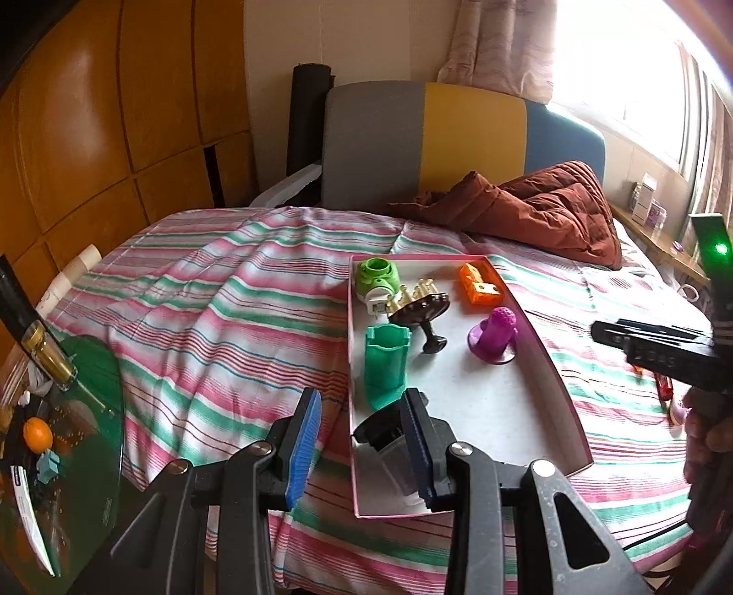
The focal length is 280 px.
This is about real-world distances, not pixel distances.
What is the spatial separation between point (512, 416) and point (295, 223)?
470 millimetres

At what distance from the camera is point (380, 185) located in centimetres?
95.4

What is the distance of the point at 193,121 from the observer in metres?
0.766

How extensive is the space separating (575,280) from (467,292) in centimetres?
25.0

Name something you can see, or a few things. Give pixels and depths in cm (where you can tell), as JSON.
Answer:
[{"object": "orange fruit", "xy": [38, 434]}, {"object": "wooden shelf", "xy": [660, 238]}, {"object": "green glass side table", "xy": [83, 412]}, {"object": "orange block", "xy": [481, 284], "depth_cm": 31.5}, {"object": "black-and-clear cylinder", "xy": [387, 437]}, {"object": "pink-rimmed white tray", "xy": [527, 403], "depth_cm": 21.9}]

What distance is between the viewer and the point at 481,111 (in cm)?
71.2

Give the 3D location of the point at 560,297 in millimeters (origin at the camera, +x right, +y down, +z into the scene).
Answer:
(300, -33, 345)

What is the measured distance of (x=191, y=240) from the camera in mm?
501

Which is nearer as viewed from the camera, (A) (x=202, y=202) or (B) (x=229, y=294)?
(B) (x=229, y=294)

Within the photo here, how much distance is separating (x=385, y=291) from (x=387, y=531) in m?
0.224

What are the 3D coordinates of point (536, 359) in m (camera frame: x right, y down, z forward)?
(0.175, 0.040, 0.239)

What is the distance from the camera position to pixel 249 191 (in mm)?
1272

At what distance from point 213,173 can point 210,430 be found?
1169mm

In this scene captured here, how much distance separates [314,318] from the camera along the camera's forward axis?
0.316 m

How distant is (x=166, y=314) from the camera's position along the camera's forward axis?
329 millimetres

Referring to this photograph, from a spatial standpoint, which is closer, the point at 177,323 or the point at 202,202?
the point at 177,323

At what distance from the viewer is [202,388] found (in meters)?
0.235

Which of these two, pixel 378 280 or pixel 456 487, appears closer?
pixel 456 487
